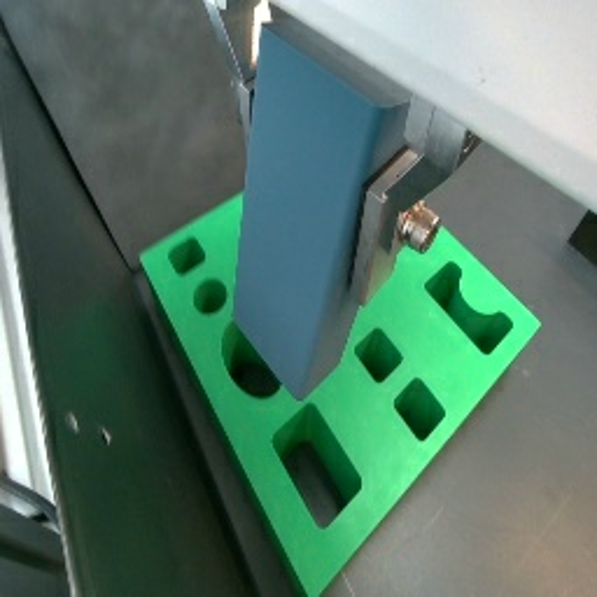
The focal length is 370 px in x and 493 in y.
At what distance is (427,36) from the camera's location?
68 millimetres

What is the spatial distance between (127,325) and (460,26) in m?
0.26

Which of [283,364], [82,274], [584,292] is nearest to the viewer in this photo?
[283,364]

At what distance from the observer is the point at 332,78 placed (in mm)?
100

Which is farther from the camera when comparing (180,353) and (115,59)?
(115,59)

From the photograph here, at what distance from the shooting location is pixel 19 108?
265mm

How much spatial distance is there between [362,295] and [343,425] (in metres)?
0.13

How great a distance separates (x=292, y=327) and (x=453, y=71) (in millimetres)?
90

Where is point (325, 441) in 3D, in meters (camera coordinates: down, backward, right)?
(0.074, -0.254, 0.024)

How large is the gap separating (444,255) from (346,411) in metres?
0.14

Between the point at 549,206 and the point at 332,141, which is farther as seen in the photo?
the point at 549,206

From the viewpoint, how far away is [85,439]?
15.1cm

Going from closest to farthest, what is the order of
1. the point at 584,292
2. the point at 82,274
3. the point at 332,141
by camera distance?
the point at 332,141 → the point at 82,274 → the point at 584,292

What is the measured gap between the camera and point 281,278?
13.8 cm

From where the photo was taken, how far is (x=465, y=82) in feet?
0.22

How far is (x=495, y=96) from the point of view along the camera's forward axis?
6.3 cm

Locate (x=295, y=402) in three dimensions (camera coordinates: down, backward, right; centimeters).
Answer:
(5.1, -24.5, 0.2)

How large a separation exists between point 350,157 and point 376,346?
198mm

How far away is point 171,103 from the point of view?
0.35 meters

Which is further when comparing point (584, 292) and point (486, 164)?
point (486, 164)

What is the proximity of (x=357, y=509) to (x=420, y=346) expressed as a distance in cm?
10.2

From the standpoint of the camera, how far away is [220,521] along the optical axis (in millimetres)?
243

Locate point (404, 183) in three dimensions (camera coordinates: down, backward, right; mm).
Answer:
(-25, -105, 33)
